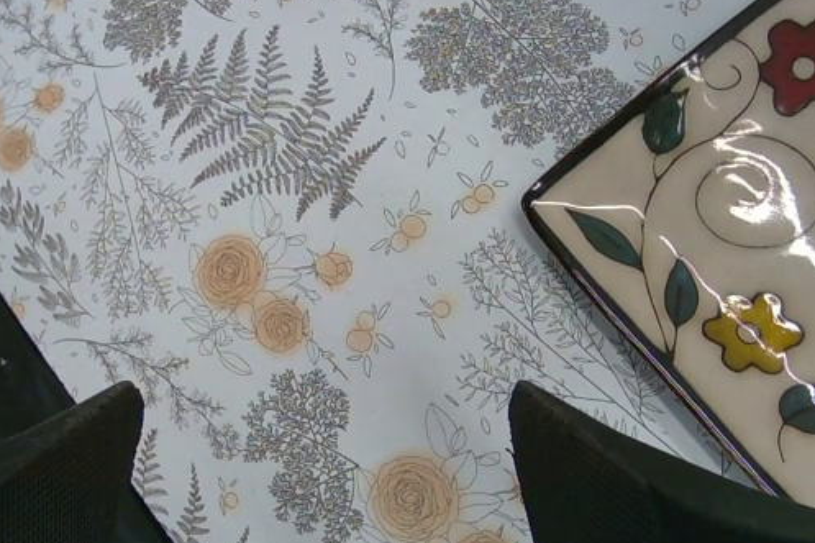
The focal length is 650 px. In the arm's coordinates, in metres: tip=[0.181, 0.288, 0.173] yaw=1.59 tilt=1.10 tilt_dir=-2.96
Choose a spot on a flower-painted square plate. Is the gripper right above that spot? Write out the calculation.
Flower-painted square plate: at (697, 215)
Where the gripper would land: (431, 421)
Error right in the image ≈ 0.115 m
Error up in the image ≈ 0.084 m
Image right, in the arm's axes = (cos(yaw), sin(yaw)) = (cos(1.59), sin(1.59)) = (-0.019, 1.000)
Image up, in the arm's axes = (-sin(yaw), cos(yaw)) = (-1.000, -0.019)
Move = error right × image right + error up × image up = 0.115 × (-0.019, 1.000) + 0.084 × (-1.000, -0.019) = (-0.086, 0.113) m
New position = tip + move = (0.181, 0.288) + (-0.086, 0.113) = (0.095, 0.401) m
Distance to move = √((-0.086)² + 0.113²) = 0.142 m
Lined up (within 0.02 m)? 0.142 ≥ 0.02, so no
